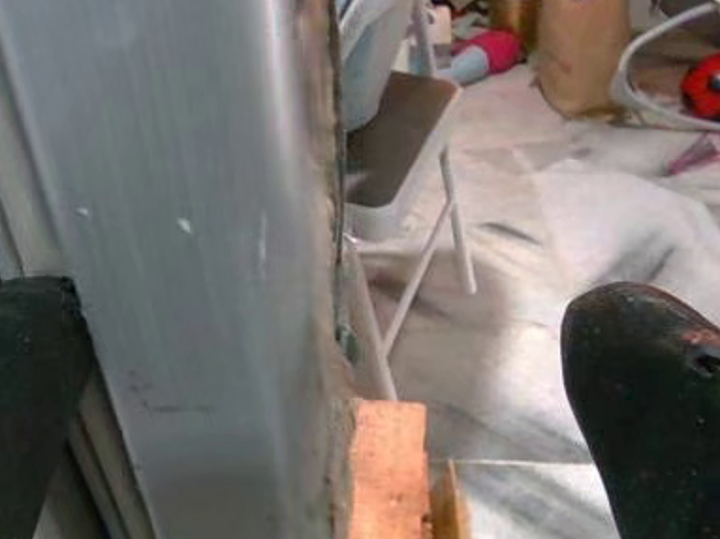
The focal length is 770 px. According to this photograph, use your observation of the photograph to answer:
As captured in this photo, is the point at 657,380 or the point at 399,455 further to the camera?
the point at 399,455

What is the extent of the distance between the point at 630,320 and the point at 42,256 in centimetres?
7.0

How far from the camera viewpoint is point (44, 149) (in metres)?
0.08

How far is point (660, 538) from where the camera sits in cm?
8.2

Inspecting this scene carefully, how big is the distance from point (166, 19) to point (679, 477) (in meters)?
0.07

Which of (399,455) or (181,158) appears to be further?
(399,455)

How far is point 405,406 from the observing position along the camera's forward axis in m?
0.86

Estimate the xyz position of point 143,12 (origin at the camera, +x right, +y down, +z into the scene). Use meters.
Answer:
(-0.022, -0.026, 0.076)

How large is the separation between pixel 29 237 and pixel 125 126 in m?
0.02

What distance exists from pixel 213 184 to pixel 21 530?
4.2 cm

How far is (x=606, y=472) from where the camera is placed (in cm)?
9.6

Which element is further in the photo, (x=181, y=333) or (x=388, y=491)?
(x=388, y=491)

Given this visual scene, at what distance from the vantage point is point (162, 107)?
0.267 ft

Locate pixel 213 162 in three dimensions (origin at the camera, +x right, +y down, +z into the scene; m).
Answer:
(-0.017, -0.012, 0.086)

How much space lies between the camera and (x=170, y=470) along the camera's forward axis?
0.11m

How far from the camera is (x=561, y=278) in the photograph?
111.0 cm

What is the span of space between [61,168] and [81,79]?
0.037 feet

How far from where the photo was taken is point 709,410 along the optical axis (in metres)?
0.07

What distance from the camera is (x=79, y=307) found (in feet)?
0.27

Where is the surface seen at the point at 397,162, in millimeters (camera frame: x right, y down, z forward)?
(42, -123, 900)

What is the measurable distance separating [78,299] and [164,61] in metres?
0.03
